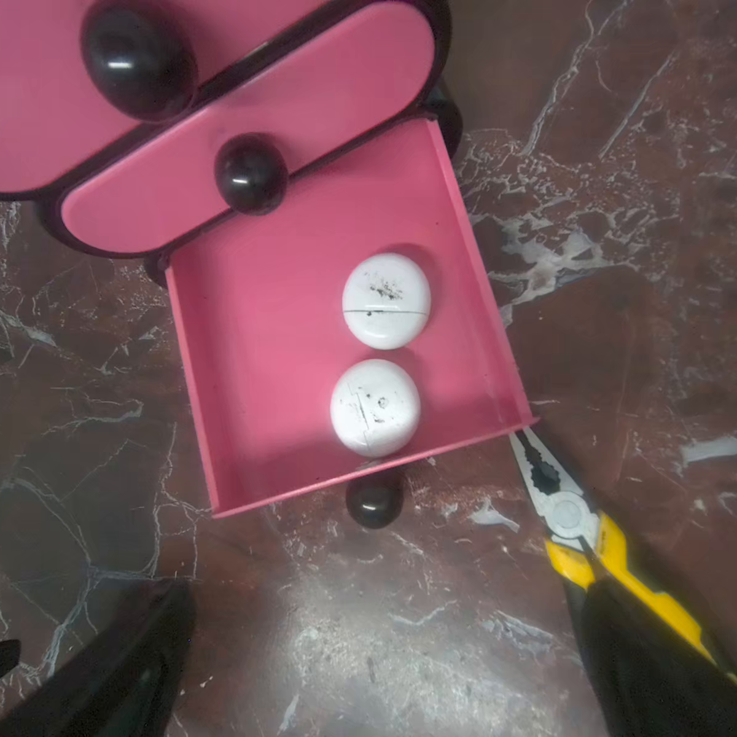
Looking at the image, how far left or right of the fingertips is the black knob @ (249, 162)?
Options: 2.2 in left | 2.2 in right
2.2 in left
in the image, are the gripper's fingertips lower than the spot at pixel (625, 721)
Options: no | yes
no
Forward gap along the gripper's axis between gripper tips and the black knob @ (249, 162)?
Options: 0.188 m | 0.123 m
0.123 m
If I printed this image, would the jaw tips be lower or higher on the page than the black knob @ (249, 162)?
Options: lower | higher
lower
